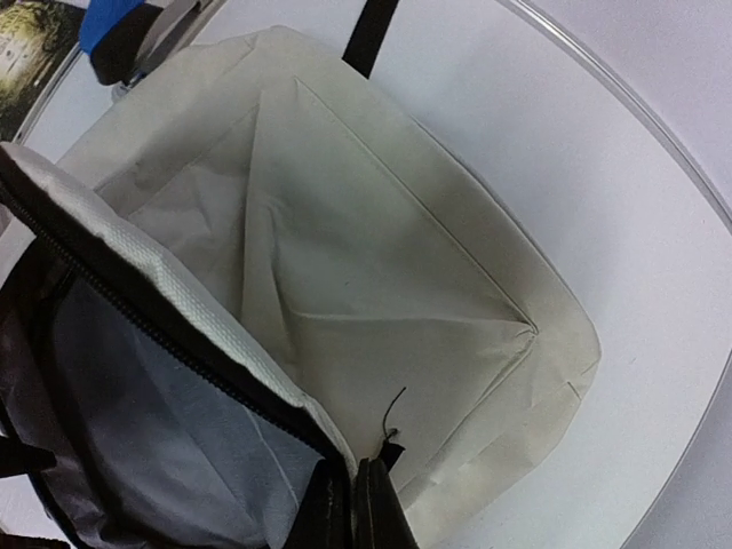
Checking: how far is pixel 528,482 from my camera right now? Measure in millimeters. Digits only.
263

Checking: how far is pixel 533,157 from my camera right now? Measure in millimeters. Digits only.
279

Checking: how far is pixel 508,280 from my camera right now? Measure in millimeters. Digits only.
241

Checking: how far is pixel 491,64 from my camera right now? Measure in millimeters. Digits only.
282

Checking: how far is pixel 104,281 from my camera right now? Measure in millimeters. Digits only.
73

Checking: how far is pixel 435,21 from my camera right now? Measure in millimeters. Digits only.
282

